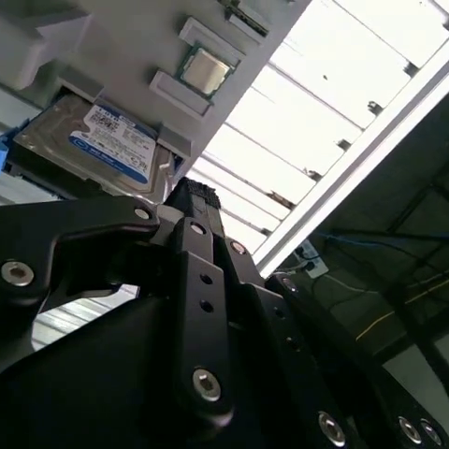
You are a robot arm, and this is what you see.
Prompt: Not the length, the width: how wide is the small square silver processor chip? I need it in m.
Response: 0.03 m

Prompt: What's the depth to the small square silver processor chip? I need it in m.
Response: 0.31 m

